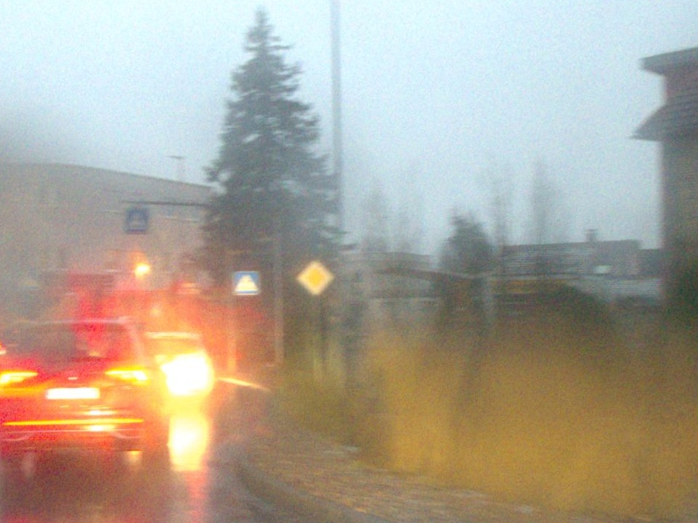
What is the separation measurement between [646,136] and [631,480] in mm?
29834

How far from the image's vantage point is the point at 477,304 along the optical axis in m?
25.7

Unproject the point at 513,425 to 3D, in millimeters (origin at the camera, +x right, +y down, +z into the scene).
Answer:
(1362, 1302, 10524)

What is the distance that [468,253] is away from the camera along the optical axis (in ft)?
84.7

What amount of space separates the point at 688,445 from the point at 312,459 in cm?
492

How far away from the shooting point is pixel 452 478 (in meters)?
11.2

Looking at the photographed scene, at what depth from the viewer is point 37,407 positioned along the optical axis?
1286 cm

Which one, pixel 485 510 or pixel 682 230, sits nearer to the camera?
pixel 485 510

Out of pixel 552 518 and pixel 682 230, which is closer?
pixel 552 518

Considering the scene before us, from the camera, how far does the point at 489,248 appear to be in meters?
25.8

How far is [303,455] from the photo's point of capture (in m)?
13.9

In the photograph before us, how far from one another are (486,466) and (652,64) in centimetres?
3407

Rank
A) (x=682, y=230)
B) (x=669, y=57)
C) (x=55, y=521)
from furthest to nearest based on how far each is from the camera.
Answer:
1. (x=669, y=57)
2. (x=682, y=230)
3. (x=55, y=521)

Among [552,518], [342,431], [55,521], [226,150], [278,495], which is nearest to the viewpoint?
[552,518]

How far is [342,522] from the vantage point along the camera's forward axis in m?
9.75

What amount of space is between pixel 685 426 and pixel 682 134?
29.5 meters

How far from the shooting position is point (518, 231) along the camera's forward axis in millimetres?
26003

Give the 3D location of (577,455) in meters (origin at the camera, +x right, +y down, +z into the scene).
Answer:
(1.78, 1.45, 9.96)

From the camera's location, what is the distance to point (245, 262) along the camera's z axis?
4290 centimetres

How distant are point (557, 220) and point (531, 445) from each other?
12.5m

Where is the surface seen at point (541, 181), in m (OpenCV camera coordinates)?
(3.43, -1.34, 22.88)

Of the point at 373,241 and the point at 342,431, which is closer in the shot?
the point at 342,431

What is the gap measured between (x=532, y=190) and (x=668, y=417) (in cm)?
1349
